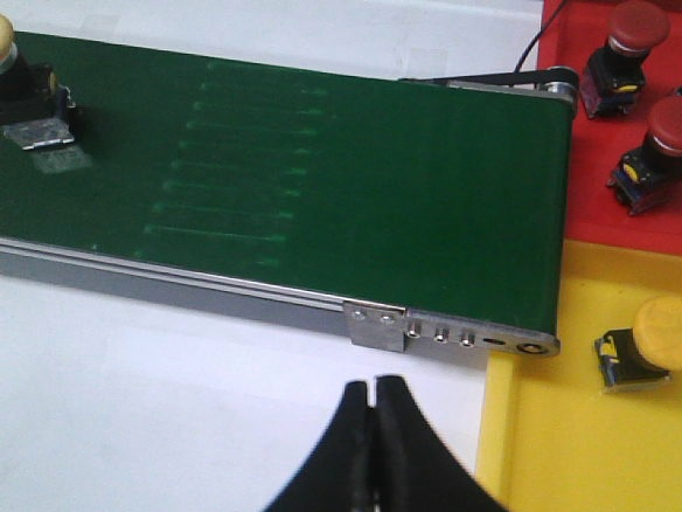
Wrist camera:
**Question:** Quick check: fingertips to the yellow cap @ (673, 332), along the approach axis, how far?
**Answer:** 15.7 cm

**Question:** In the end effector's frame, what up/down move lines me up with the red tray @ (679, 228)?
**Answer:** 4.1 cm down

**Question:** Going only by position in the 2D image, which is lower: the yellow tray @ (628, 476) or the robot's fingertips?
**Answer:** the yellow tray @ (628, 476)

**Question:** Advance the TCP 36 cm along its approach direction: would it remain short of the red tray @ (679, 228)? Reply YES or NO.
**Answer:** NO

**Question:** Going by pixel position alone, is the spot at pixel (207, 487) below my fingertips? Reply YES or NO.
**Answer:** YES

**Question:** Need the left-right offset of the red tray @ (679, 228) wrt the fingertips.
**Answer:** 20.1 cm right

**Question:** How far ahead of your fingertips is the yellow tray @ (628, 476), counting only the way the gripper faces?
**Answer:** 16.8 cm

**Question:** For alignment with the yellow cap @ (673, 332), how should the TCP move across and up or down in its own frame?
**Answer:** 14.4 cm right / 5.8 cm down

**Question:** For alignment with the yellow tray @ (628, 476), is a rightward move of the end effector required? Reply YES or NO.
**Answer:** YES

